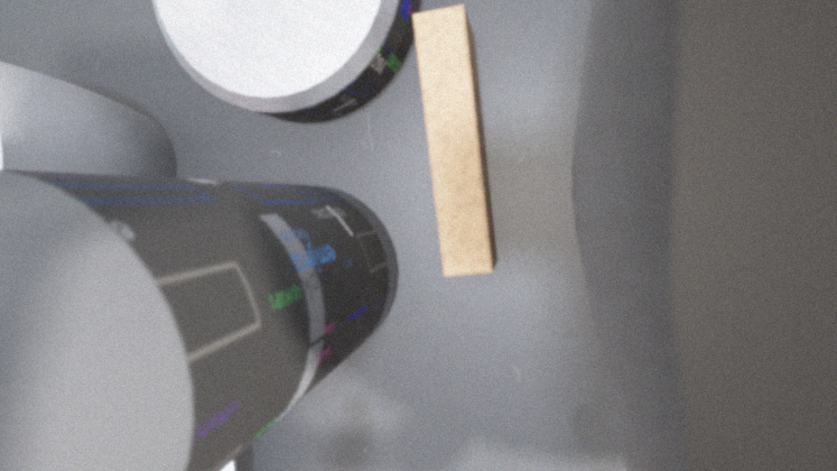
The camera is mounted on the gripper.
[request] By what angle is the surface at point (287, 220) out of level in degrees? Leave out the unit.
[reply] 90
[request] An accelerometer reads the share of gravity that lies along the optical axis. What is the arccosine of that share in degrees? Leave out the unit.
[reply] 13
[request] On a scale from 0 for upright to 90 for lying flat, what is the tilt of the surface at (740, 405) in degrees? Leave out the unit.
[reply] 90
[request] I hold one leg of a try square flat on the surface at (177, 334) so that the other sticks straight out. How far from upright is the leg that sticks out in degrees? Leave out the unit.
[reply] 87
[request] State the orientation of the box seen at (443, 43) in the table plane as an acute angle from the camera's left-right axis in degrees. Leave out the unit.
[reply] 83
